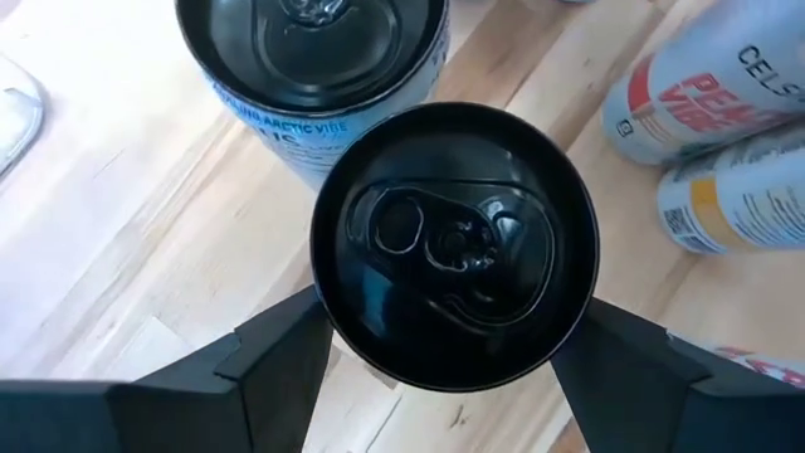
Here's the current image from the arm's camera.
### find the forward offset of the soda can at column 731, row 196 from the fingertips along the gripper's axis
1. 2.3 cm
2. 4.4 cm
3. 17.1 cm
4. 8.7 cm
4

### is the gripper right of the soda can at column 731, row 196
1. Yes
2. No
2

